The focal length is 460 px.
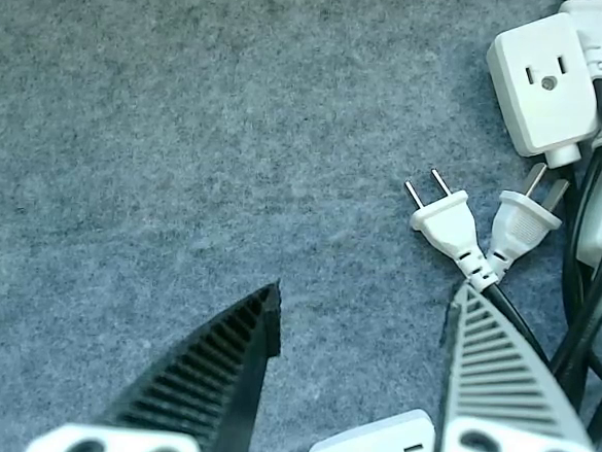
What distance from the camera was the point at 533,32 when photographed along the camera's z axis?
0.580ft

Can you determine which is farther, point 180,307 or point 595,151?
point 180,307

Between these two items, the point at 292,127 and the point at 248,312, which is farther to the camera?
the point at 292,127

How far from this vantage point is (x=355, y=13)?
222 mm

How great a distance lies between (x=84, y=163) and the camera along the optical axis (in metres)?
0.230

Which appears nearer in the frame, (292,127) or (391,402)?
(391,402)

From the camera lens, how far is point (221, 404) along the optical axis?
8.9 cm

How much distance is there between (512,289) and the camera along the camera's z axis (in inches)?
7.28

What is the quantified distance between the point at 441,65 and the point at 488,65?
0.77 inches

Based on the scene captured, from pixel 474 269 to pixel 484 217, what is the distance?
0.086 ft

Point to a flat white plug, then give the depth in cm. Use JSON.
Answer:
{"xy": [446, 219], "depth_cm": 18.3}

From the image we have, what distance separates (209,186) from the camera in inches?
8.51

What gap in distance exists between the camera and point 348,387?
0.614ft

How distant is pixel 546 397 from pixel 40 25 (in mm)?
287

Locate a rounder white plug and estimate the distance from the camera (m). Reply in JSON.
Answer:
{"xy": [522, 219], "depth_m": 0.177}

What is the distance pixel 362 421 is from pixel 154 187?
0.455 feet

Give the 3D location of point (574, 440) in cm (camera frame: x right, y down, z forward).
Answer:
(4.5, 3.5, 7.5)

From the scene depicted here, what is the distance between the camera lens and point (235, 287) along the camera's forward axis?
20.4cm

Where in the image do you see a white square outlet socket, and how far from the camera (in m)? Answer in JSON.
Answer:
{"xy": [536, 79], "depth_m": 0.177}

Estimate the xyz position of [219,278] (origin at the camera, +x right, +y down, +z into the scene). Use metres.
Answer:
(-0.036, 0.023, 0.206)
